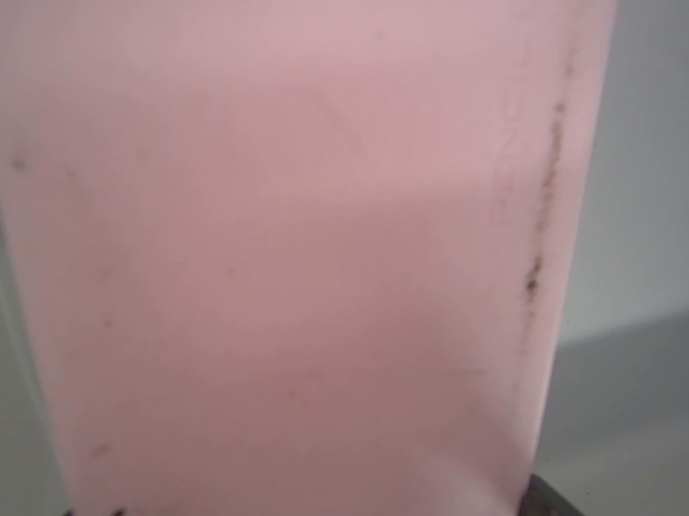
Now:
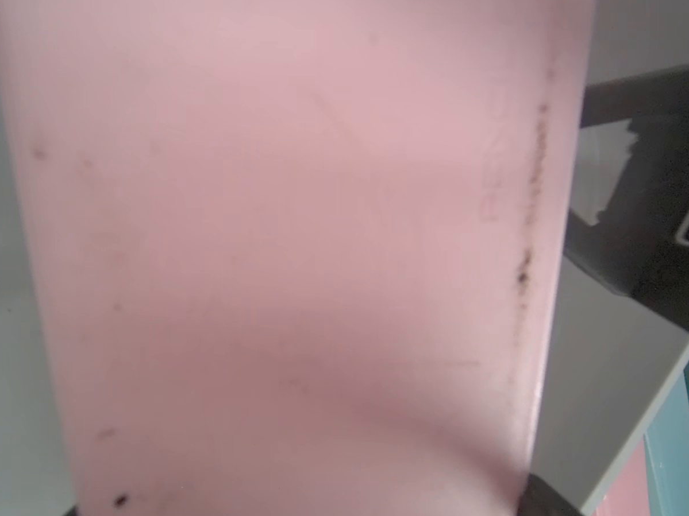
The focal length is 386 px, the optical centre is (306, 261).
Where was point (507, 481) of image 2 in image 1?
moved
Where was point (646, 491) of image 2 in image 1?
out of view
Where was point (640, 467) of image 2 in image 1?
out of view
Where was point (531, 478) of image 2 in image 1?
on the gripper
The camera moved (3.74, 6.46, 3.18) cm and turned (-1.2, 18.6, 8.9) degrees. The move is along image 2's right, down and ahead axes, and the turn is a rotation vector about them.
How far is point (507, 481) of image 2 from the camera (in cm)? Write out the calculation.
In image 1: it moved, so can't triangulate
Depth by eye ≈ 6.9 cm
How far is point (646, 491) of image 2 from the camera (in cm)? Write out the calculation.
In image 1: out of view, so can't triangulate
Depth by eye ≈ 35.3 cm
